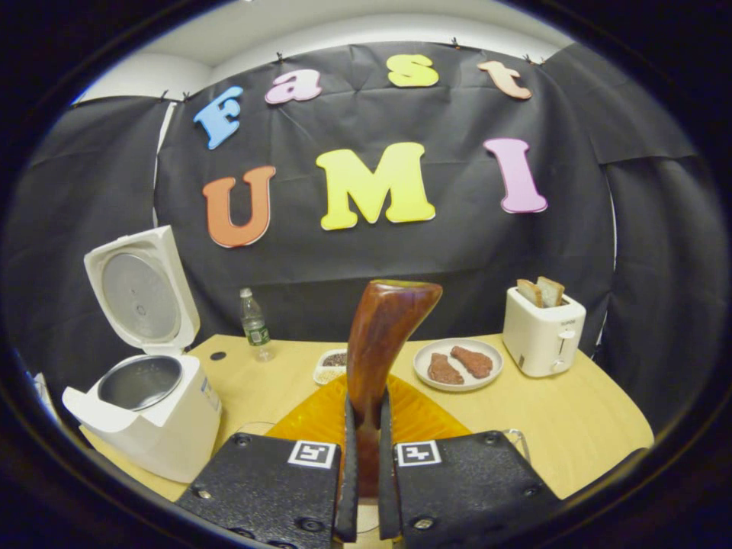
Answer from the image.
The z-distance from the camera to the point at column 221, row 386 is 445mm.
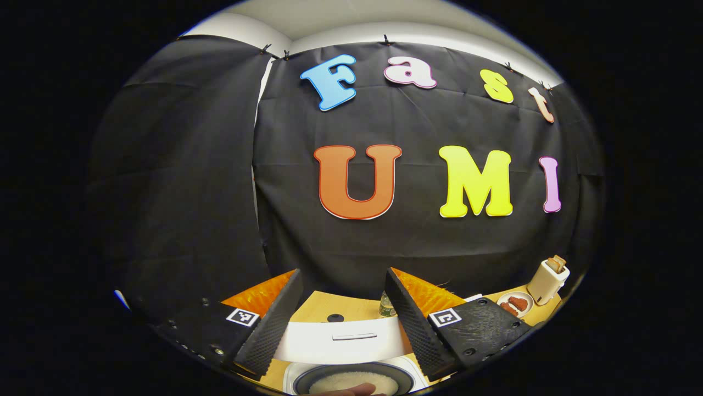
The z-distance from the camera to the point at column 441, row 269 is 577mm.
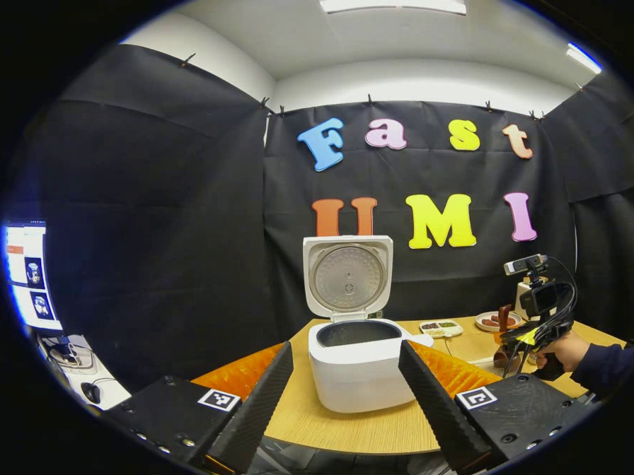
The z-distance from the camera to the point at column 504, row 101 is 877mm.
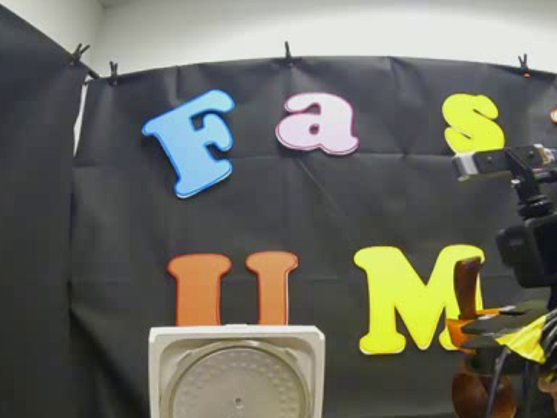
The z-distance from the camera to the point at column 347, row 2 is 1951mm.
